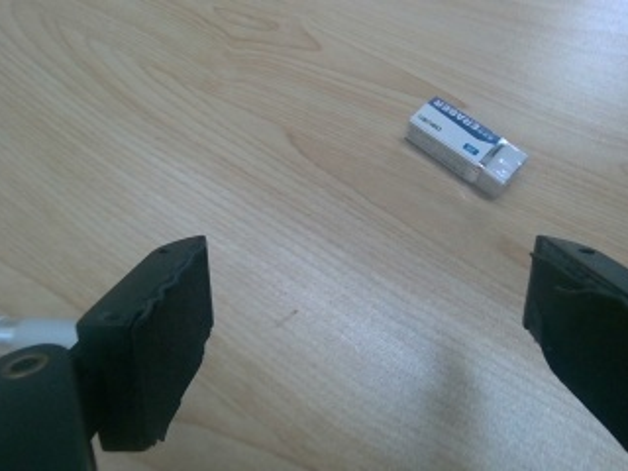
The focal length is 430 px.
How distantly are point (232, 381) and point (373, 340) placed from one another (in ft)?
0.150

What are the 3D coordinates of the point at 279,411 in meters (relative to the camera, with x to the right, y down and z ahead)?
(-0.010, 0.053, 0.128)

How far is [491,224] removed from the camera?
0.151 metres

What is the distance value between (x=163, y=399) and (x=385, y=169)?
11.8 centimetres

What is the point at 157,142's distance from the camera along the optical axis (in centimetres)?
17.6

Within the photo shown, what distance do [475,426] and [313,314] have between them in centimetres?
5.9

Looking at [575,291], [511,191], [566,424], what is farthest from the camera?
[511,191]

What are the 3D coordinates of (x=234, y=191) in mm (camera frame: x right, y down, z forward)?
(-30, -17, 164)

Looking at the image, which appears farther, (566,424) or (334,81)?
(334,81)

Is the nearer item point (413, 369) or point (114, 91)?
point (413, 369)

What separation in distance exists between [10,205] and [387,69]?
16.2 cm

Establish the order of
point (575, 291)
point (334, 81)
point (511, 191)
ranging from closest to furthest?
point (575, 291) < point (511, 191) < point (334, 81)

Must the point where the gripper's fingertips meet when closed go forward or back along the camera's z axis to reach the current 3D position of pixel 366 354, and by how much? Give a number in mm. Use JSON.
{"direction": "forward", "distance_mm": 22}

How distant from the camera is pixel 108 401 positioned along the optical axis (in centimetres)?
6.7

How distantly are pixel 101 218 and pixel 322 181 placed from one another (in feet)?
0.275

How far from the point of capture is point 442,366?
0.131m

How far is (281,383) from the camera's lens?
0.432 feet

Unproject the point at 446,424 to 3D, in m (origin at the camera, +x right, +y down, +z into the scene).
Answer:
(0.039, 0.056, 0.124)

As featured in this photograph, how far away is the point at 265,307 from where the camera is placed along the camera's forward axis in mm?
143

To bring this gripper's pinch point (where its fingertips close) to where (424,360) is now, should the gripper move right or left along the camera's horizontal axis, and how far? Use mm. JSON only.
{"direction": "right", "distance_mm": 21}

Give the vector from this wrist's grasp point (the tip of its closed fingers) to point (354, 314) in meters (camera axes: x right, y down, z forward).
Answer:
(0.000, 0.020, 0.028)

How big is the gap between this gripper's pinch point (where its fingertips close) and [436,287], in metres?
0.043

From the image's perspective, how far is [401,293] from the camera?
0.142m

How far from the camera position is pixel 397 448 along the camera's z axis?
0.400ft

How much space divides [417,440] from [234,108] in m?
0.143

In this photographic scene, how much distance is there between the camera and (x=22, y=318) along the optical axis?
137mm

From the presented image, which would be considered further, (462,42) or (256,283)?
(462,42)
